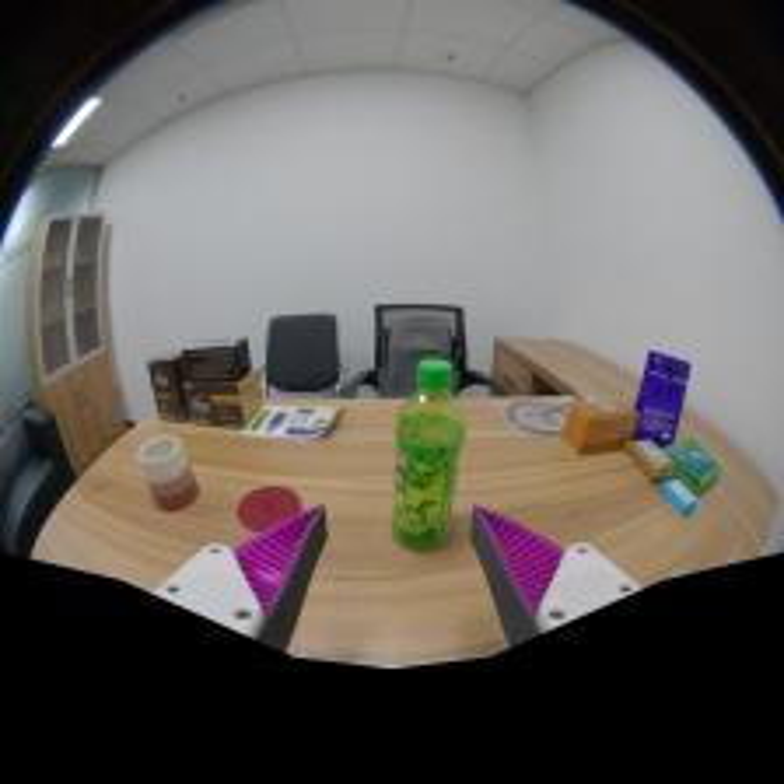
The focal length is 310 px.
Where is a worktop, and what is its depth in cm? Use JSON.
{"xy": [369, 603], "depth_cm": 23.4}
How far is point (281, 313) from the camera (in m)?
1.669
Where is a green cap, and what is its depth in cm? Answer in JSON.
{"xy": [435, 372], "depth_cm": 24.2}
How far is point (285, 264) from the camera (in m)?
1.569
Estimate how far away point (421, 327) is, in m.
1.249
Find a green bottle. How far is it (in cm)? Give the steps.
Pixel: (425, 460)
Endpoints: (395, 453), (455, 456)
Size in pixels = √((455 − 395)² + (456 − 453)²) = 60 px
Physical size ≈ 5.2 cm
Depth = focal length × physical size ÷ size in pixels = 310 × 5.2 ÷ 60 = 26.9 cm
